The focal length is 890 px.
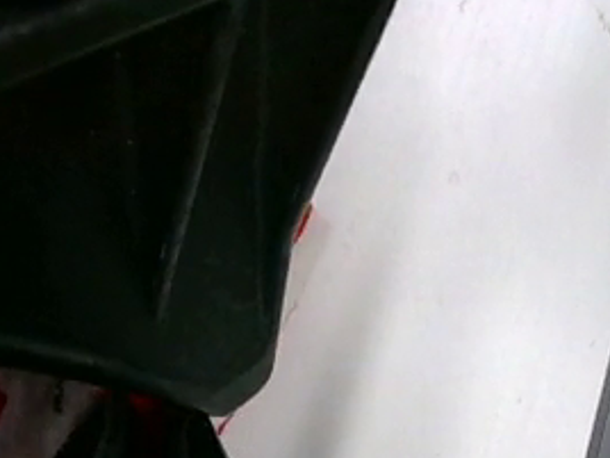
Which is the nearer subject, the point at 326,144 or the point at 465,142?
the point at 326,144

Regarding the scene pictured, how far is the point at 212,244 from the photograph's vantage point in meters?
0.112

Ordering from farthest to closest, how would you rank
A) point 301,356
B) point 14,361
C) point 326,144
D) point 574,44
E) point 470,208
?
point 574,44 → point 470,208 → point 301,356 → point 326,144 → point 14,361

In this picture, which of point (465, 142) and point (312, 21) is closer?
point (312, 21)

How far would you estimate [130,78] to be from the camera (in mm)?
87

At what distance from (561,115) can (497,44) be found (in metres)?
0.023

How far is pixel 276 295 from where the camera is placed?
126 millimetres

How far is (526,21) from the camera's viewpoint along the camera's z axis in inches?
8.78

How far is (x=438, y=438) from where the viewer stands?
0.188 meters

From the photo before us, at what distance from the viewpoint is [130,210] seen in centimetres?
9.7

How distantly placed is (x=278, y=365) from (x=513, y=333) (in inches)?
2.28

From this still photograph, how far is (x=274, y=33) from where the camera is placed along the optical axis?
0.099 meters

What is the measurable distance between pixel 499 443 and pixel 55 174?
0.138 m

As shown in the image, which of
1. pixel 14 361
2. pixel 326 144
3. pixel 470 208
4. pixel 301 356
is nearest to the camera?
pixel 14 361

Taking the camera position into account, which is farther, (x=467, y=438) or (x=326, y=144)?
(x=467, y=438)

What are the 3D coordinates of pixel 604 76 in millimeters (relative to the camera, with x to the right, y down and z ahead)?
(72, -36, 231)

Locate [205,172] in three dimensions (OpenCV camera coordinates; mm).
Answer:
(-12, -6, 103)

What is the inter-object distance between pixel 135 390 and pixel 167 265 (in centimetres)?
1.8

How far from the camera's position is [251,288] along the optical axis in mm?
122

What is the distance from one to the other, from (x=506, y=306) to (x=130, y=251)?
12.2 centimetres

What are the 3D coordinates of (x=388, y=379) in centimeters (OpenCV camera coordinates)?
(1.7, 3.1, 18.5)

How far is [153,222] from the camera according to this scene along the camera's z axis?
0.100 m
